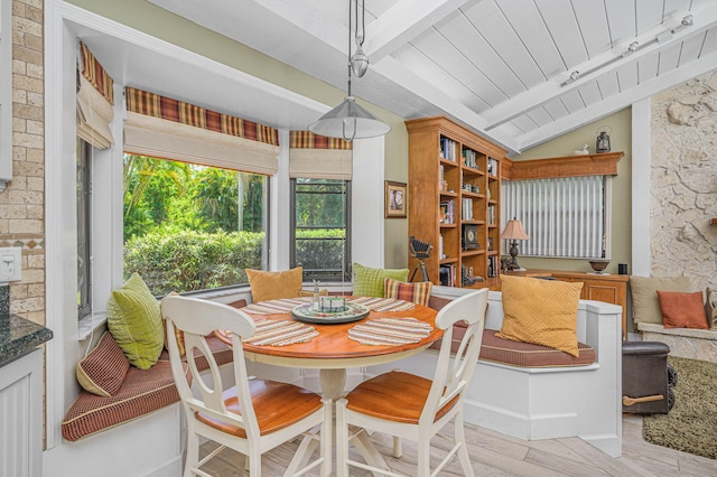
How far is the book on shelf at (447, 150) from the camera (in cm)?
400.0
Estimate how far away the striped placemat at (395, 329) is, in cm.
178.0
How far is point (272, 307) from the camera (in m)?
2.301
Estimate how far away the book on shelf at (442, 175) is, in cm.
398.8
